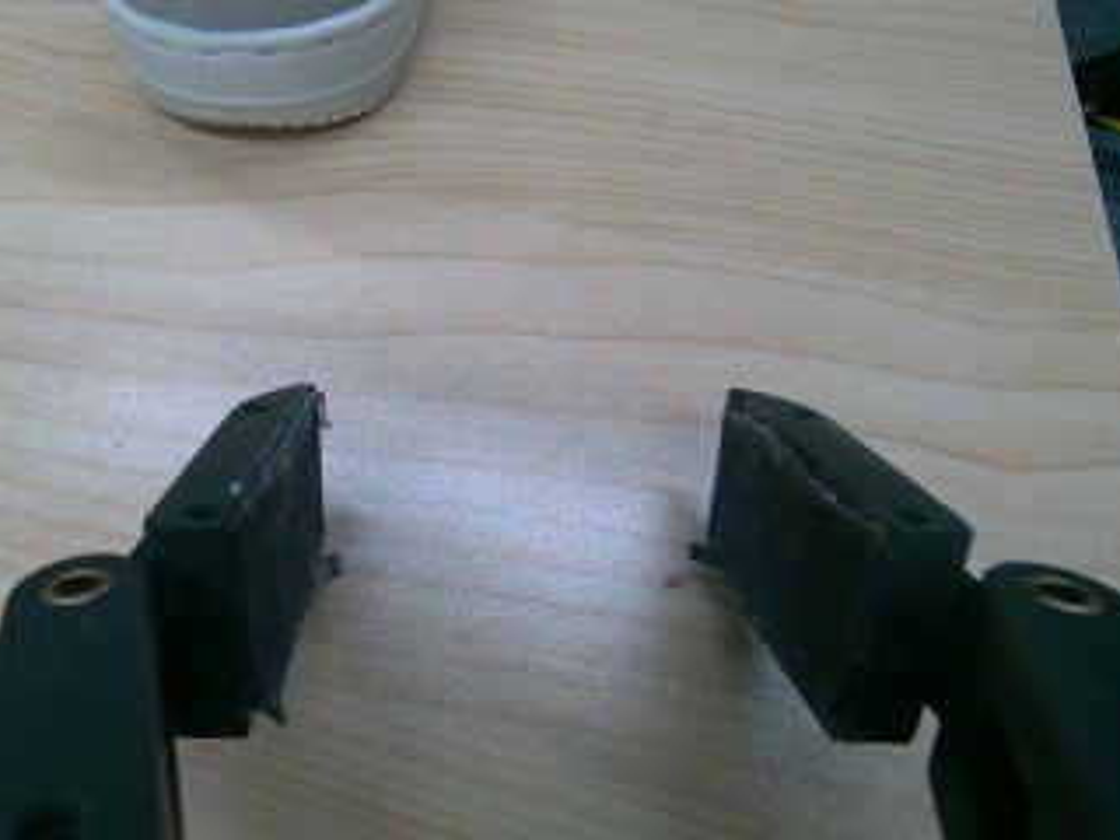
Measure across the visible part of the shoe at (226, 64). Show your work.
True size: about 5.0 cm
Edges: (127, 64), (404, 64)
Size in the image = 404 - 127 = 277 px
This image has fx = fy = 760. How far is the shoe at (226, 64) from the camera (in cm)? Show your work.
Distance from the camera = focal length * true size / size in the image = 760 * 5.0 / 277 = 13.7 cm
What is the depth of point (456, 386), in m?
0.120
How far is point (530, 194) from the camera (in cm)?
14.1
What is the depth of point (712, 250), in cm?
13.4
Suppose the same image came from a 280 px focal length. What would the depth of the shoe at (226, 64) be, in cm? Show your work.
Distance from the camera = focal length * true size / size in the image = 280 * 5.0 / 277 = 5.1 cm
